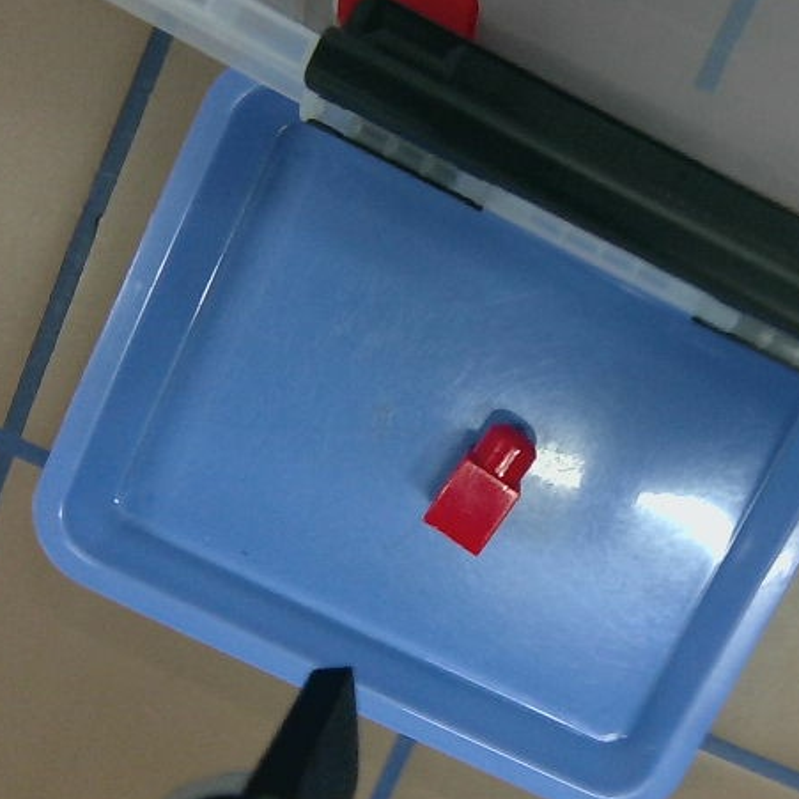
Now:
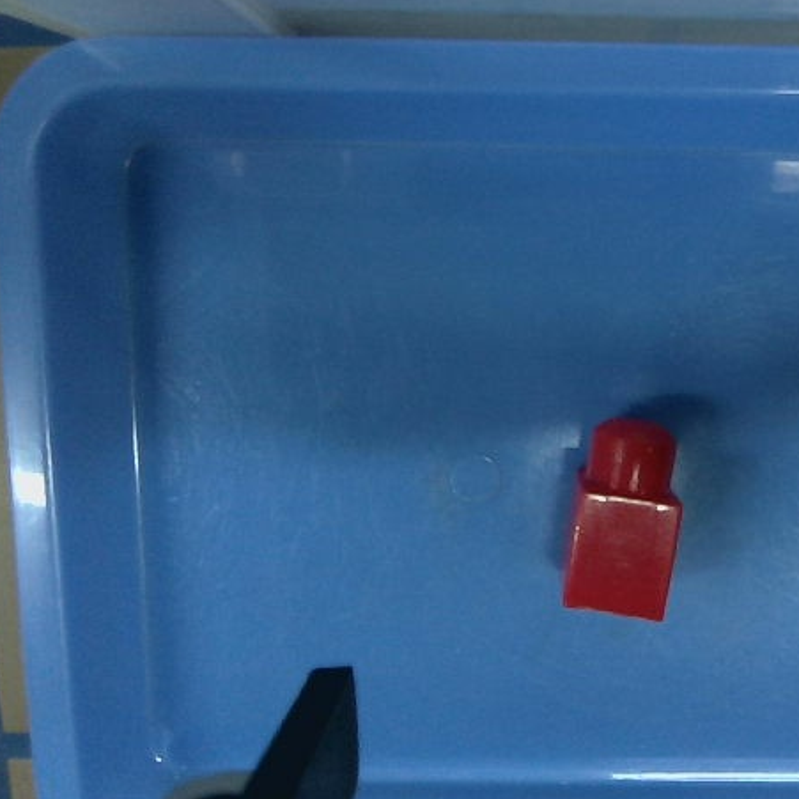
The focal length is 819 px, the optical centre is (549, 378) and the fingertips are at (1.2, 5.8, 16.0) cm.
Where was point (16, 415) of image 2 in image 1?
[148, 241]
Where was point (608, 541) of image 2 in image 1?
[467, 495]
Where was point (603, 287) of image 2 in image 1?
[539, 346]
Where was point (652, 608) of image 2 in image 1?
[474, 548]
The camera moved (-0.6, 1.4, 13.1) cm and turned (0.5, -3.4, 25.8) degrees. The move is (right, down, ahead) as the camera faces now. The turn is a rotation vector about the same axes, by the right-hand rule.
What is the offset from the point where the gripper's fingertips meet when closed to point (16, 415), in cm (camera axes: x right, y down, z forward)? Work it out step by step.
In image 1: (148, 241)
Lens distortion: small
With the camera's turn undone = (148, 241) rotated by (-0.5, 3.4, -25.8) degrees = (188, 424)
Parallax in x = 188 - 16 = 172 px
Pixels from centre = 188 - 549 = -361 px
Depth = (focal length × move right - pixels from centre × move ahead) / parallax = (819 × (-0.6) - (-361) × 13.1) / 172 = (-491.4 - (-4729.1)) / 172 = 4237.7 / 172 = 24.6 cm
Right of the camera = (x - centre x) × depth / focal length = (16 - 549) × 24.6 / 819 = -16.0 cm
Down from the camera = (y - centre y) × depth / focal length = (415 - 378) × 24.6 / 819 = 1.1 cm
From the fingertips = (right, down, depth) - fingertips = (-16.0, 1.1, 24.6) - (1.2, 5.8, 16.0) = (-17.2, -4.7, 8.6) cm
Between the fingers? no
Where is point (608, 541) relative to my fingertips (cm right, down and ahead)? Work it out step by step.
In image 1: (467, 495)
Lens distortion: small
With the camera's turn undone = (467, 495) rotated by (-0.5, 3.4, -25.8) degrees = (575, 515)
Parallax in x = 575 - 608 = -33 px
Pixels from centre = 575 - 549 = 26 px
Depth = (focal length × move right - pixels from centre × move ahead) / parallax = (819 × (-0.6) - 26 × 13.1) / (-33) = (-491.4 - 340.6) / (-33) = -832 / (-33) = 25.2 cm
Right of the camera = (x - centre x) × depth / focal length = (608 - 549) × 25.2 / 819 = 1.8 cm
Down from the camera = (y - centre y) × depth / focal length = (541 - 378) × 25.2 / 819 = 5.0 cm
From the fingertips = (right, down, depth) - fingertips = (1.8, 5.0, 25.2) - (1.2, 5.8, 16.0) = (0.6, -0.8, 9.2) cm
Between the fingers? no
